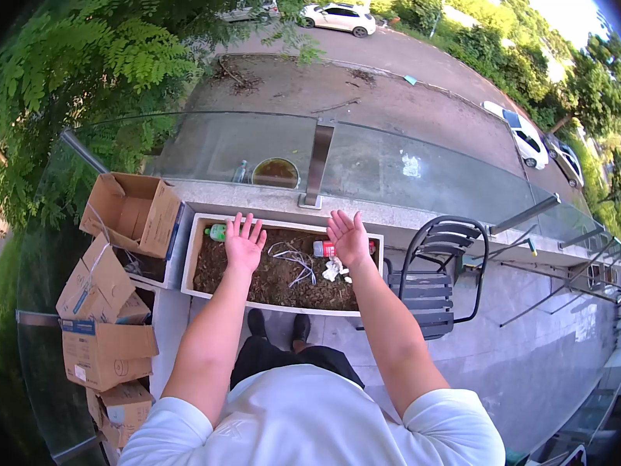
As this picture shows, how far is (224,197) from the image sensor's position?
3.825ft

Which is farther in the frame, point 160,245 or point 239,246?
point 160,245

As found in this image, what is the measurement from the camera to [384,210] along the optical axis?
4.032 feet

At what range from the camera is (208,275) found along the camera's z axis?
3.949 feet

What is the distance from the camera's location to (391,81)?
2342 millimetres

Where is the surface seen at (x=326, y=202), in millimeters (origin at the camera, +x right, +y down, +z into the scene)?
(84, -154, 1216)

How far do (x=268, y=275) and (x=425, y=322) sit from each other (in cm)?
90.8

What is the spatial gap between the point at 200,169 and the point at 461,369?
100.54 inches

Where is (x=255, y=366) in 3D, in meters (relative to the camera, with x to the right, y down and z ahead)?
(-0.160, 0.388, 0.603)

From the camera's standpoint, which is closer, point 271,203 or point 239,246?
point 239,246

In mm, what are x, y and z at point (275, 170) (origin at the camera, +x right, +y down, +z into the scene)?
(-218, -387, 1435)

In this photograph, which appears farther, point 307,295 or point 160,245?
point 307,295

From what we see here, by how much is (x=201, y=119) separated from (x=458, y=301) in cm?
256.1

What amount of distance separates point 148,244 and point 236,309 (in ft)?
2.181

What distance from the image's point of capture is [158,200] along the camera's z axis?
0.871 m

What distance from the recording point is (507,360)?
136.5 cm

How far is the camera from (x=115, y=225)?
1.072 metres

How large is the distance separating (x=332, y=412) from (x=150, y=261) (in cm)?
121.0

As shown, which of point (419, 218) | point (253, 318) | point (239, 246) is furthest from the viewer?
point (253, 318)

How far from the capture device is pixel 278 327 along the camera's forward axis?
1444mm

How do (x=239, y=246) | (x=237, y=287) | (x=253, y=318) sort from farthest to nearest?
(x=253, y=318), (x=239, y=246), (x=237, y=287)

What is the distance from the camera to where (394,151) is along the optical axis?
1.999 m

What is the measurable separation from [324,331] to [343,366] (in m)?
0.869
